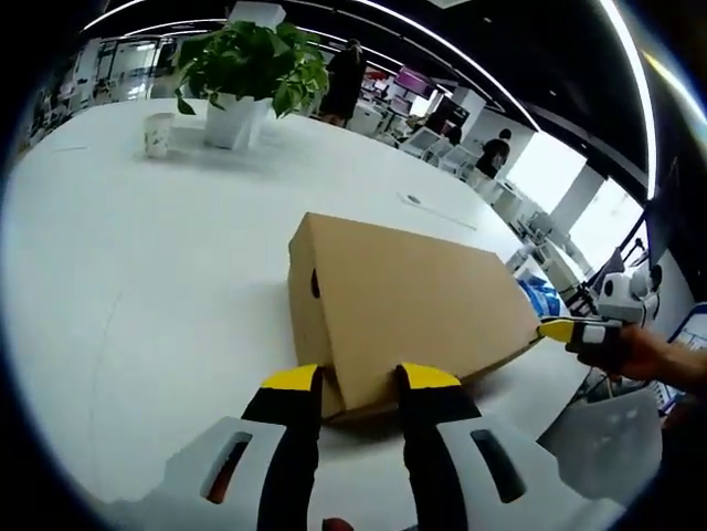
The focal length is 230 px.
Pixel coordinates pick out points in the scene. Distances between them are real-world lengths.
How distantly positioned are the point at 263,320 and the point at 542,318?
1.827ft

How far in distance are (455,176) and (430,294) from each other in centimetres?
365.8

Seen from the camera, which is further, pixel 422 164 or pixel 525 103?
pixel 525 103

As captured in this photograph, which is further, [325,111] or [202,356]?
[325,111]

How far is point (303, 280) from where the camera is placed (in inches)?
6.64

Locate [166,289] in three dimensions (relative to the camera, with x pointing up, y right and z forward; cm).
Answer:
(-2.5, -19.5, 17.1)

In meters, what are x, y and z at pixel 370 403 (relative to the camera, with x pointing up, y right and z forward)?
(-0.069, 0.004, 0.102)

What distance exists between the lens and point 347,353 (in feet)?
0.38

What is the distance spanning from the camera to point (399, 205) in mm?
529

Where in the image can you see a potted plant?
[249,66]

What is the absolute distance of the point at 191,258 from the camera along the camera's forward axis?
0.21 m

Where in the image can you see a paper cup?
(158, 133)

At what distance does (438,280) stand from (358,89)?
280.8 centimetres

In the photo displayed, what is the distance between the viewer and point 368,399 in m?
0.10

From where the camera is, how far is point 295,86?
1.282 ft

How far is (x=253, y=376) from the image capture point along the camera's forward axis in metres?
0.16

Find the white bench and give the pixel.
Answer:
[133,277]

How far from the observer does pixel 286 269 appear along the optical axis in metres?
0.26

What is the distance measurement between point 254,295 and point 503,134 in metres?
4.12

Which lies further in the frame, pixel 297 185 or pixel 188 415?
pixel 297 185

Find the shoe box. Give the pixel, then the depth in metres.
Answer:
(414, 299), 0.161 metres
